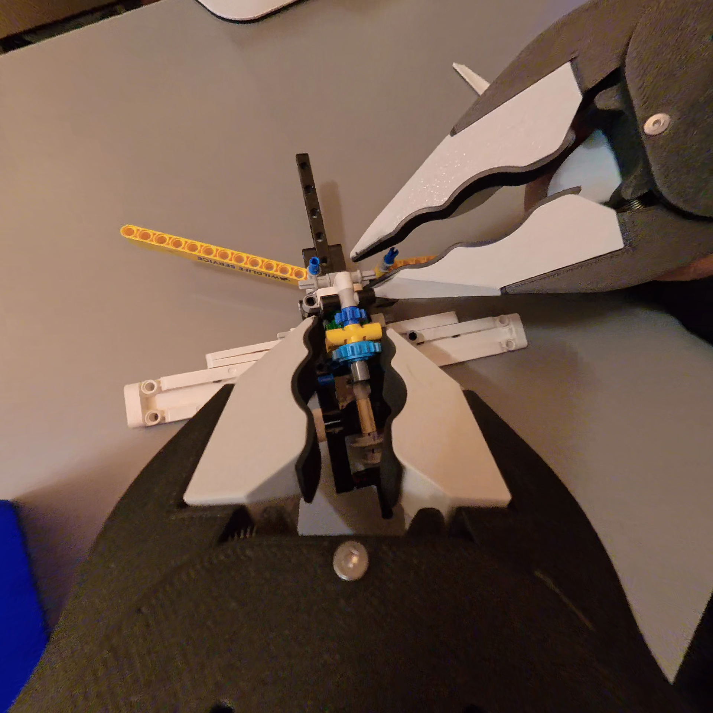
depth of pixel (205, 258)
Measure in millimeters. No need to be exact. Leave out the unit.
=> 156
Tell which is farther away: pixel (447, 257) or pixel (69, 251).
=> pixel (69, 251)
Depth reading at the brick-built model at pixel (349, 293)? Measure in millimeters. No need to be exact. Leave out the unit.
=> 136
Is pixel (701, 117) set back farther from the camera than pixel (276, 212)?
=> Nope
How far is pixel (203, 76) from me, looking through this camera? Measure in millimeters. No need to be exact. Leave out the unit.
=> 240
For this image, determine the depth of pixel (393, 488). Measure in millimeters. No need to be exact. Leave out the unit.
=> 78
